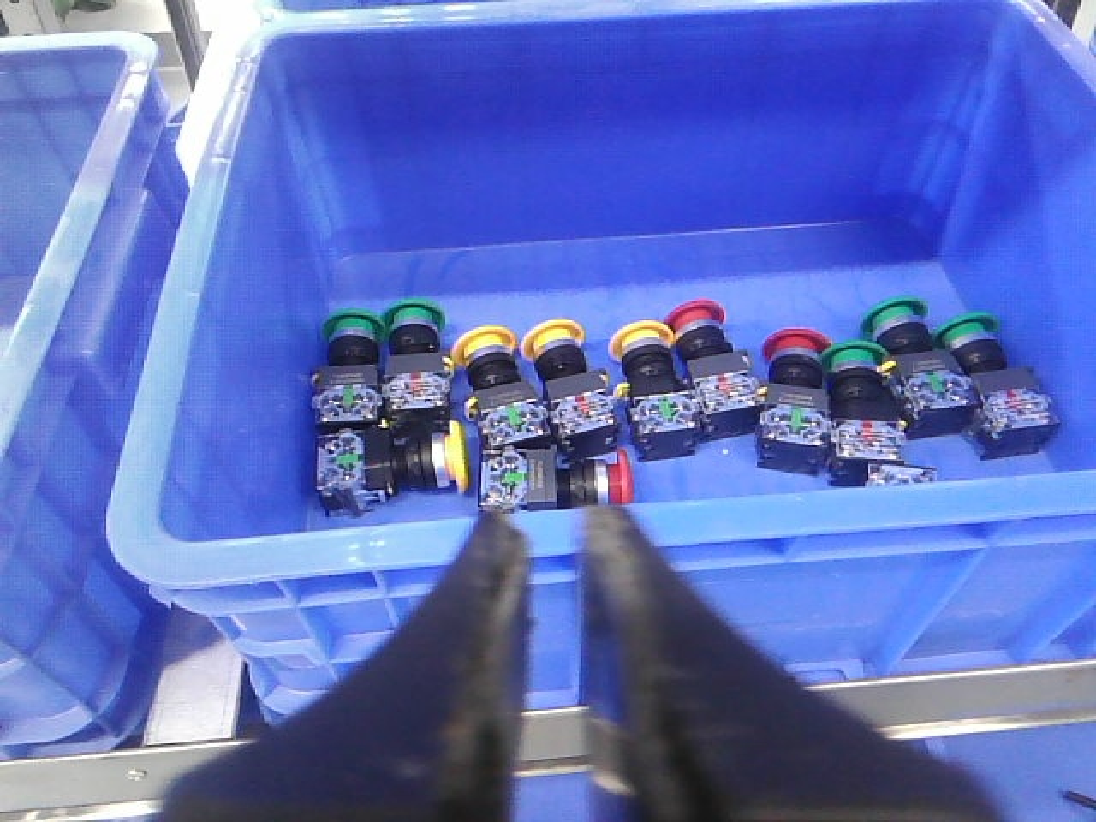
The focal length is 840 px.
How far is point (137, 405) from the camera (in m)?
0.28
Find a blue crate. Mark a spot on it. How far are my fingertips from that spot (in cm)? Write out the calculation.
Where the fingertips would meet: pixel (546, 616), depth ≈ 11.6 cm
Blue crate: pixel (93, 184), depth ≈ 36.3 cm
Ahead = object depth - fingertip depth = 36.3 - 11.6 = 24.7 cm
Right of the fingertips ≈ -19.4 cm
Down from the fingertips ≈ -11.5 cm
Distance = sqrt(ahead^2 + right^2 + down^2) = sqrt(24.7^2 + (-19.4)^2 + (-11.5)^2) = 33.4 cm
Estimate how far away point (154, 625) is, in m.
0.38
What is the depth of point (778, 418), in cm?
44.1
